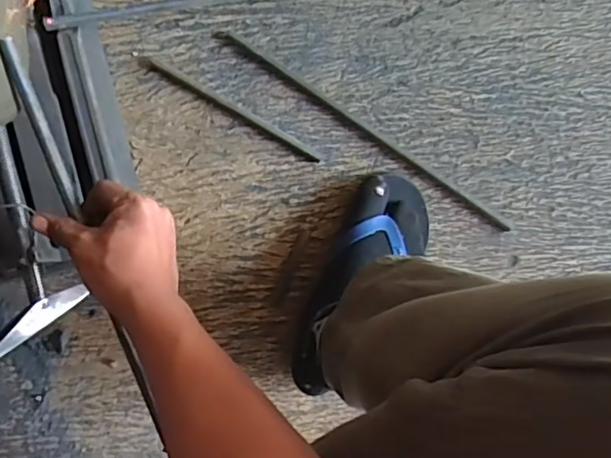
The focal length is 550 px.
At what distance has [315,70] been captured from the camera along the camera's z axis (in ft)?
2.141

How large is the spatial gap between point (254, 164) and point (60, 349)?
296mm

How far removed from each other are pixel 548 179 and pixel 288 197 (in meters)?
0.319

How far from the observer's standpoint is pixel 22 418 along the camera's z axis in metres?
0.601

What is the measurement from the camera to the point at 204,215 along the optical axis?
0.632 m

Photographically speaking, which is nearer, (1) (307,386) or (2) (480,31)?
(1) (307,386)

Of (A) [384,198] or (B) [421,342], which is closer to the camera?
(B) [421,342]

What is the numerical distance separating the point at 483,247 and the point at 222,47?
390mm

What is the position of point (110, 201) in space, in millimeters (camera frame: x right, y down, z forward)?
(-146, -20, 415)

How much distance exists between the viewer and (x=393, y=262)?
0.490m

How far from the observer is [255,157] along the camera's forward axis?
64.2 centimetres

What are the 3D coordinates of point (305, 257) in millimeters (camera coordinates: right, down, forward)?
(0, 33, 641)

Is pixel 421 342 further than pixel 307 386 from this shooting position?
No

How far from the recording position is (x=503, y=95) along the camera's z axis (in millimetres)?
676

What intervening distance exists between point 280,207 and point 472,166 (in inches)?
9.34

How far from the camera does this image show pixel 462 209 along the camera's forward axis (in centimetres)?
66.2

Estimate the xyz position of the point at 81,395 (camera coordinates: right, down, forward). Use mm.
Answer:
(-247, 183, 610)

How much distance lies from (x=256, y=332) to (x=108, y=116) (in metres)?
0.288

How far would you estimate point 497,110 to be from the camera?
676 mm

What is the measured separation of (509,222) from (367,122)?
212 millimetres

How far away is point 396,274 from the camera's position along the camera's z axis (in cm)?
46.2

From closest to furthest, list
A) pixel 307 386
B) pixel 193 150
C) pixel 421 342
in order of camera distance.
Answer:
pixel 421 342
pixel 307 386
pixel 193 150

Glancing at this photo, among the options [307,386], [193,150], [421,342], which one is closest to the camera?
[421,342]
